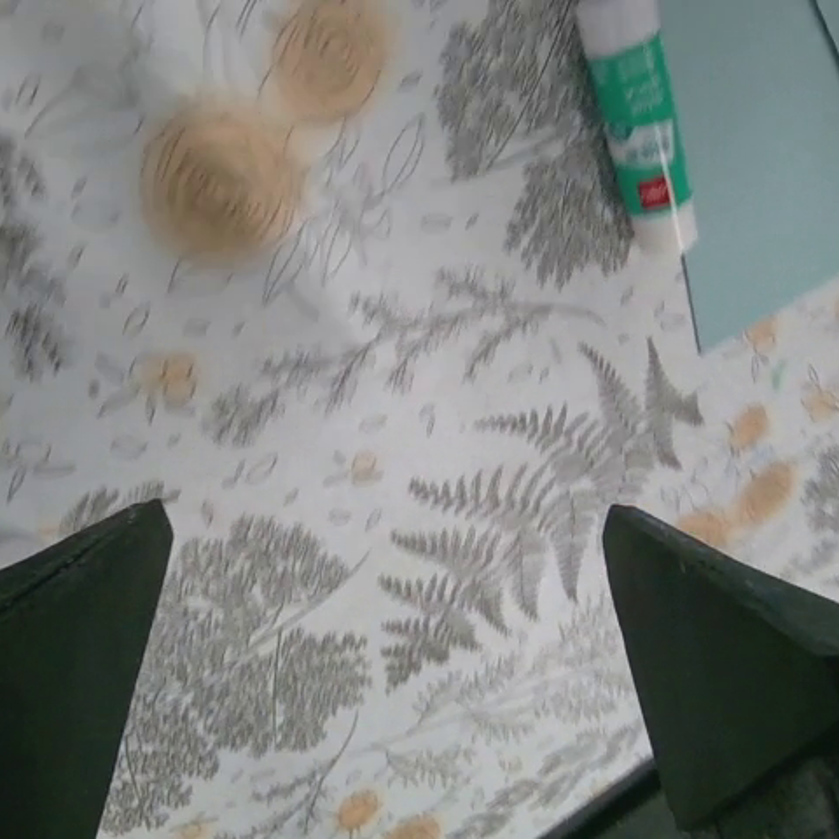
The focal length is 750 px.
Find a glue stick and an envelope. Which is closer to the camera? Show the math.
Glue stick: pixel (621, 51), depth ≈ 19.4 cm
Envelope: pixel (806, 77), depth ≈ 23.5 cm
Depths: 19.4 < 23.5
Closer to the camera: glue stick
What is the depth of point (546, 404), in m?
0.253
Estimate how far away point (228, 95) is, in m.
0.178
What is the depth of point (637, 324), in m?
0.253
